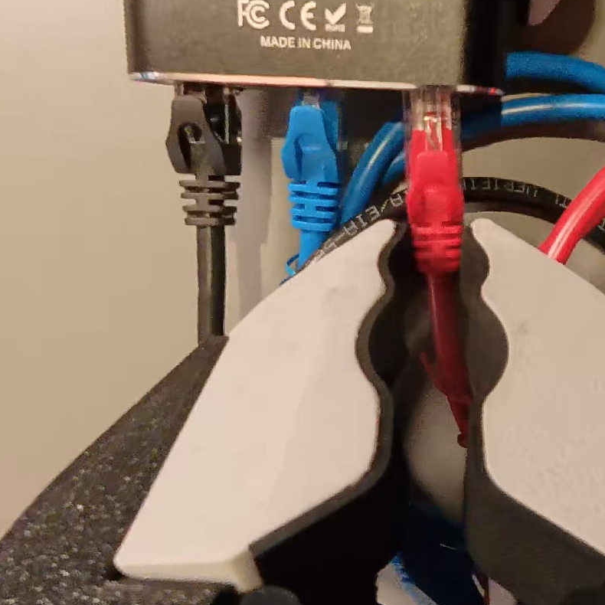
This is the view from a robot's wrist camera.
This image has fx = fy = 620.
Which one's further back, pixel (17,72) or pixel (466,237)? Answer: pixel (17,72)
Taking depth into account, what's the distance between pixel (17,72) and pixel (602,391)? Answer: 156 mm
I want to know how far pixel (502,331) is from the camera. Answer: 90 mm
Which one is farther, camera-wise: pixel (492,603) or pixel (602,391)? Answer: pixel (492,603)
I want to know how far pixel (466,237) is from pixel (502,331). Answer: 32 mm
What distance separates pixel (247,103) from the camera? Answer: 158 mm
